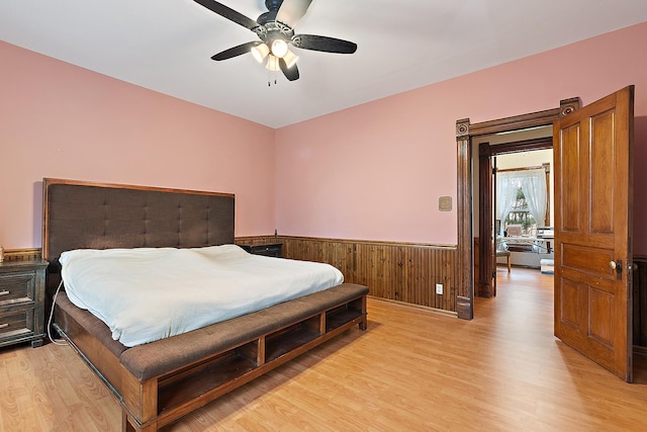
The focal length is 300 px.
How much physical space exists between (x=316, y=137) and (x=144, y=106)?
96.0 inches

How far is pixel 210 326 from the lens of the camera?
6.38ft

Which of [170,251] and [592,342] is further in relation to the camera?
[170,251]

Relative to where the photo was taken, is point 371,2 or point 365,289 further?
point 365,289

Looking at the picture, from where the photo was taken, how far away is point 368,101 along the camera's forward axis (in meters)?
4.28

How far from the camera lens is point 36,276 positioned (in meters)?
2.69

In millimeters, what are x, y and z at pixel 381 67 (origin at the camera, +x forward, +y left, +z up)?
(3293, -638, 1631)

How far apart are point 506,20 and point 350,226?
2.92 metres

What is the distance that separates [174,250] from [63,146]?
1566mm

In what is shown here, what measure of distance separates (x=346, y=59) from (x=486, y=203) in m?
3.07

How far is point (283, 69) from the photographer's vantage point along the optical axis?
8.91 feet

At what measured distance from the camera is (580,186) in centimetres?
257

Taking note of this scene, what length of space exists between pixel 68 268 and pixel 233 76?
2549 millimetres

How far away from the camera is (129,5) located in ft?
7.66

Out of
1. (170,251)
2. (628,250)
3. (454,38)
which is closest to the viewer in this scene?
(628,250)

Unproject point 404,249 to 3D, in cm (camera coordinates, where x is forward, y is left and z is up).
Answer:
(393, -107, -44)

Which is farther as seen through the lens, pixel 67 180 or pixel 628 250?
pixel 67 180

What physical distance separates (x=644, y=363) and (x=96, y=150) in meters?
5.58

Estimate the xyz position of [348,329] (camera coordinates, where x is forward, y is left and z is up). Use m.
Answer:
(3.00, -0.25, -1.13)

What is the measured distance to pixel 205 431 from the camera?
165 cm

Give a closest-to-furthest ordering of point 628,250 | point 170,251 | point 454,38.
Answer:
point 628,250, point 454,38, point 170,251

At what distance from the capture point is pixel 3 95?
2828 millimetres

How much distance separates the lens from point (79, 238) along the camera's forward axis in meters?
3.11
